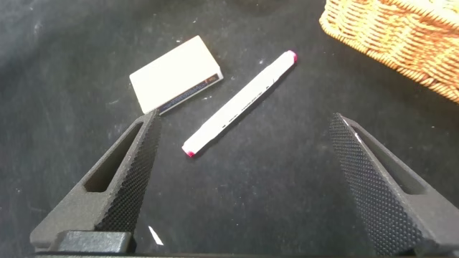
### Tell me the distance from the camera to the card box. (Unit: m)
It's roughly 0.259 meters from the lens.

### Tell me the distance from the camera to the pen. (Unit: m)
It's roughly 0.232 meters from the lens.

### What's the span of the card box along its longest direction? (Unit: m)
I'd guess 0.094 meters.

